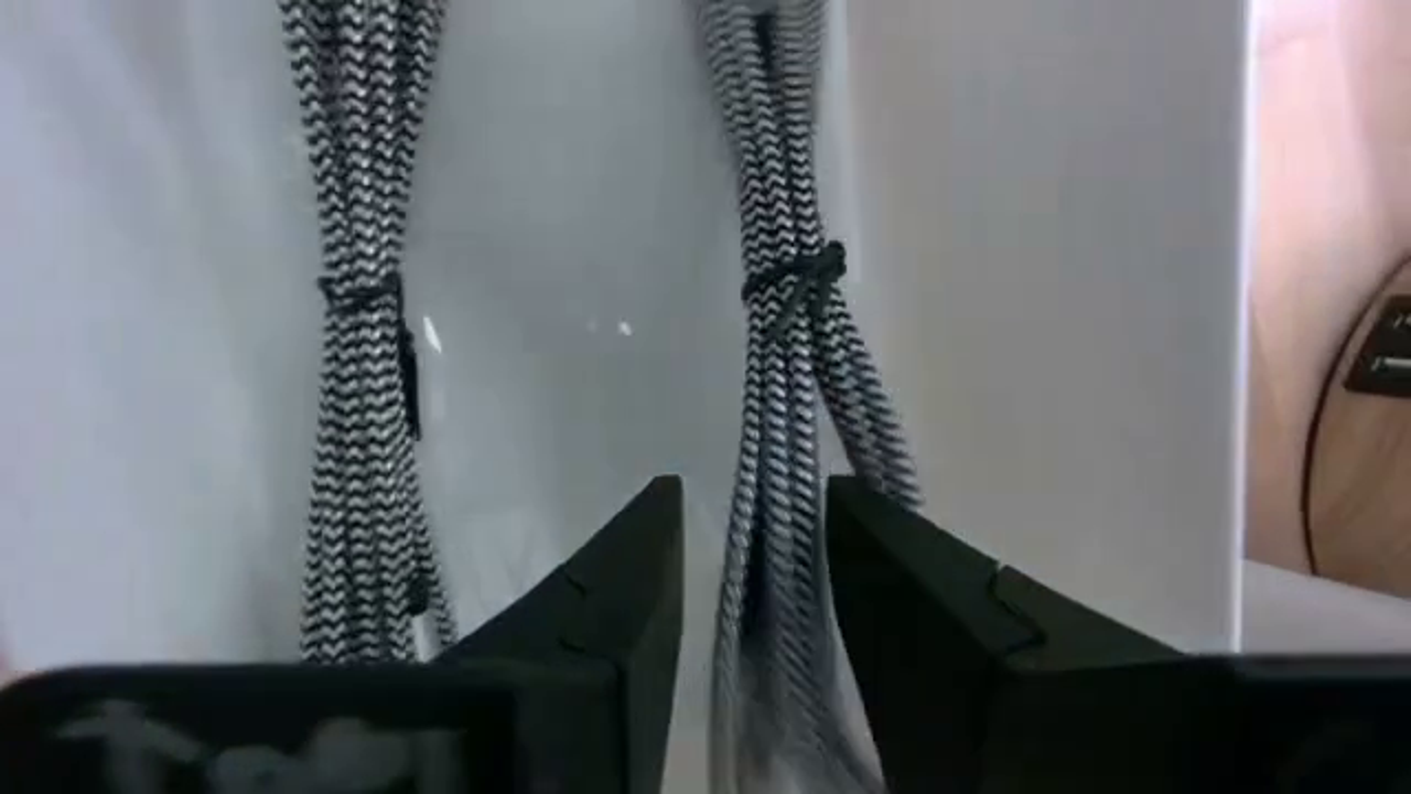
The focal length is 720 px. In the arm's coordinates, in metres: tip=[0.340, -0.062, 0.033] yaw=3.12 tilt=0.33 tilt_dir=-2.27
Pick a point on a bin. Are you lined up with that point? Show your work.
Bin: pixel (1037, 331)
Where the gripper would land: (774, 515)
Error right in the image ≈ 0.075 m
Error up in the image ≈ 0.027 m
Image right, in the arm's axes = (cos(yaw), sin(yaw)) = (cos(3.12), sin(3.12)) = (-1.000, 0.022)
Image up, in the arm's axes = (-sin(yaw), cos(yaw)) = (-0.022, -1.000)
Move = error right × image right + error up × image up = 0.075 × (-1.000, 0.022) + 0.027 × (-0.022, -1.000) = (-0.076, -0.025) m
Target = tip + move = (0.340, -0.062) + (-0.076, -0.025) = (0.264, -0.087) m
Distance to move = √((-0.076)² + (-0.025)²) = 0.080 m
Lined up (within 0.02 m)? 0.080 ≥ 0.02, so no
